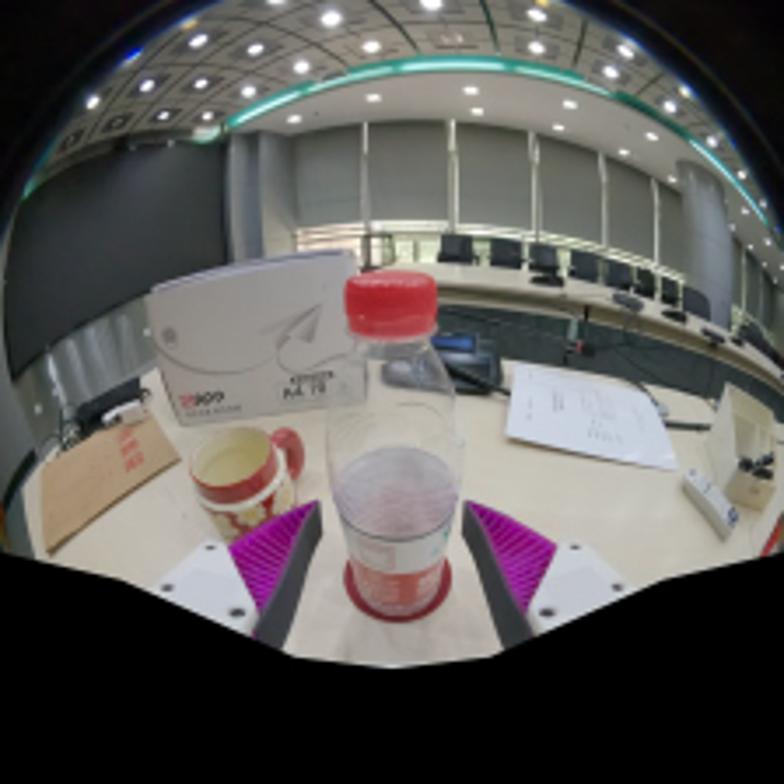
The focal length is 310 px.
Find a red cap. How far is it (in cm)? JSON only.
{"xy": [386, 302], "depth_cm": 9.2}
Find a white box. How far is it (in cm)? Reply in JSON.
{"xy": [267, 337], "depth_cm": 37.5}
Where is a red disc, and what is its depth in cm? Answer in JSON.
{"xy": [348, 582], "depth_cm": 21.6}
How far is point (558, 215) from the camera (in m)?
3.87
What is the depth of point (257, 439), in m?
0.25
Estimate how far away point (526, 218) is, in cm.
403.2
